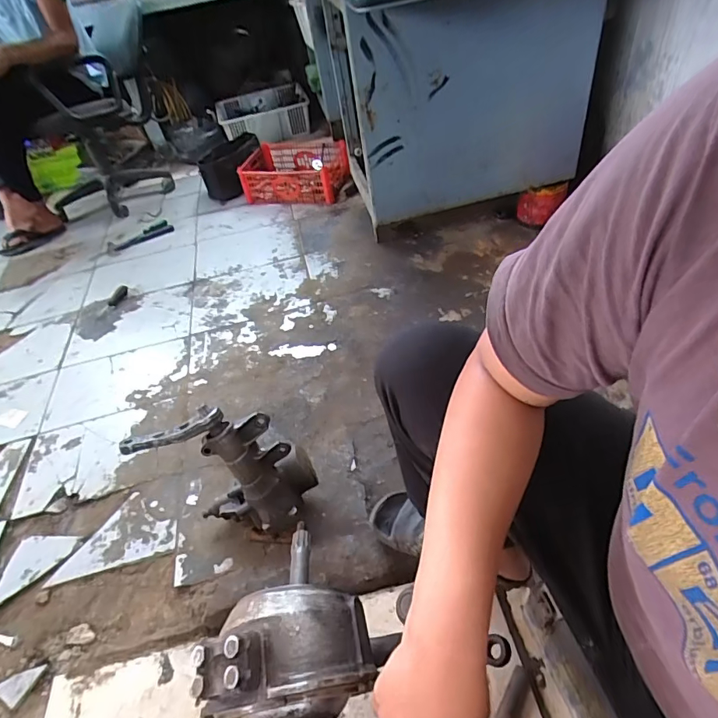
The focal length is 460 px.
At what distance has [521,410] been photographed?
1.353ft

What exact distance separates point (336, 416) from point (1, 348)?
1.095 metres

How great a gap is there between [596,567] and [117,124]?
7.662 feet

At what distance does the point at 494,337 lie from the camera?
0.355m

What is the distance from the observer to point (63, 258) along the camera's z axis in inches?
71.57

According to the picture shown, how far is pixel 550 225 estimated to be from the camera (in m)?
0.303

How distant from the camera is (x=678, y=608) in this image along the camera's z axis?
28.4 cm

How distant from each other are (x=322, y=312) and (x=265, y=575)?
0.773m

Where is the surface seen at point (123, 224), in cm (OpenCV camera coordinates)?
(-94.1, -53.8, 189.0)

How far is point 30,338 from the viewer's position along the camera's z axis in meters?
1.483

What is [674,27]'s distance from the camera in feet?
2.911

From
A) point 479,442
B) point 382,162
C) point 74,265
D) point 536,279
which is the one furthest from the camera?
point 74,265

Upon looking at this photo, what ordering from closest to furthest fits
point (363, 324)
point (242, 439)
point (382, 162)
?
point (242, 439), point (382, 162), point (363, 324)

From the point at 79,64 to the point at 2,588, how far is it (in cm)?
165.5

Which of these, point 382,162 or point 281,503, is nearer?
point 281,503

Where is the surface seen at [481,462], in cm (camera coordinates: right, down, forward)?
(10.7, 9.0, 40.0)

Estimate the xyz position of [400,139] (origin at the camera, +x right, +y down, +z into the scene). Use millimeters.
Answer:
(104, -541, 1147)

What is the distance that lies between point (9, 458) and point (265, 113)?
1.711 metres

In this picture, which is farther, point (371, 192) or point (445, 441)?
point (371, 192)

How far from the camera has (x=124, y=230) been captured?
1874 millimetres

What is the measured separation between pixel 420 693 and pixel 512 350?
0.270 metres

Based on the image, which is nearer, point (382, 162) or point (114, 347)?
point (382, 162)

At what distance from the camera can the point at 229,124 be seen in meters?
2.211
